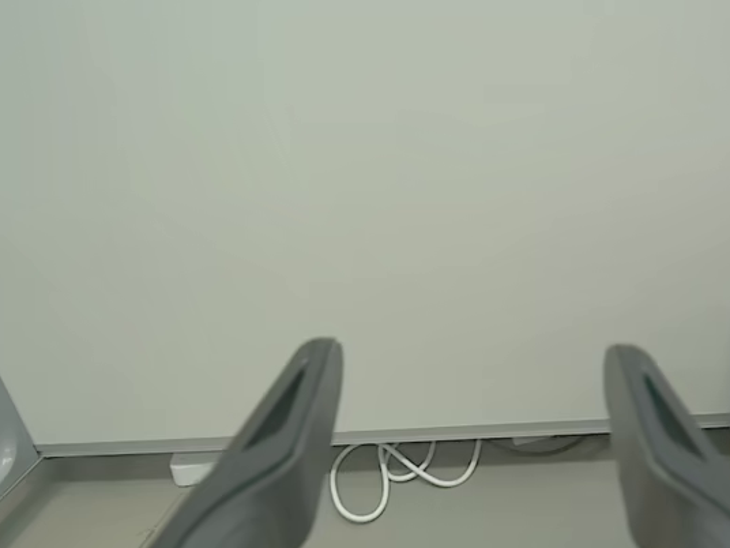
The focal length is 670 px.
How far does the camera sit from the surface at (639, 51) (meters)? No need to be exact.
Estimated at 0.60 m.
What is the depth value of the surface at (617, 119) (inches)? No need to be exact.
The camera is 25 in from the surface at (617, 119).
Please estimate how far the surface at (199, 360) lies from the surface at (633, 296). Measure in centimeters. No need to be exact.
Roughly 52 cm in a straight line.
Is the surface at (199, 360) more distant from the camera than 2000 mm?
no
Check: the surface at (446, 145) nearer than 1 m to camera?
yes
